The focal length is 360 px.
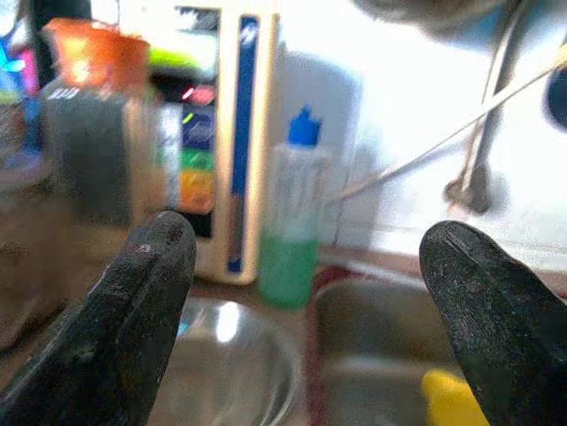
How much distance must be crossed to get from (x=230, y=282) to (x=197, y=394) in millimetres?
144

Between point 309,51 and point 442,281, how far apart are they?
449 millimetres

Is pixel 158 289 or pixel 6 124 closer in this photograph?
pixel 158 289

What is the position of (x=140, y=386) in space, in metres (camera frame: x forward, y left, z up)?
(0.067, 0.028, -0.033)

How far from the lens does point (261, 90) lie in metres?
0.32

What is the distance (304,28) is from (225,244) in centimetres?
30.3

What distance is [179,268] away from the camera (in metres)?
0.09

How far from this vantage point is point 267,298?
389mm

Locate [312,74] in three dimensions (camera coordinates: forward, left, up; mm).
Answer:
(485, -36, 187)

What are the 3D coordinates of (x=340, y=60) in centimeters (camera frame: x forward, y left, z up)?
(47.7, -7.4, 20.3)

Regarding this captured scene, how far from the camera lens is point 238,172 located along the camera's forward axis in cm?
34.5

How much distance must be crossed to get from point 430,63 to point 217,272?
383 millimetres

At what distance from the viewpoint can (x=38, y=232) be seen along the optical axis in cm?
27.8

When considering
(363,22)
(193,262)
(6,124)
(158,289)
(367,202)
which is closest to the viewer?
(158,289)

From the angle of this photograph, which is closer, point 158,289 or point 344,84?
point 158,289

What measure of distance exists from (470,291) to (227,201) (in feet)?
0.97

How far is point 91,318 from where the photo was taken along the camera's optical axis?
6.0cm

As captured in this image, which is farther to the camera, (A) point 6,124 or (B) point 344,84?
(B) point 344,84

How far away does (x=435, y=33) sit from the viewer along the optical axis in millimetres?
460

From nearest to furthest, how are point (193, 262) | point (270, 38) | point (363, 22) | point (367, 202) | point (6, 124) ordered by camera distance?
point (193, 262), point (6, 124), point (270, 38), point (363, 22), point (367, 202)

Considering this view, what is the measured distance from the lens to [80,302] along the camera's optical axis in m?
0.06

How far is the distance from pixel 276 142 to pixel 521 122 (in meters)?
0.37

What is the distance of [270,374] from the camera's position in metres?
0.29
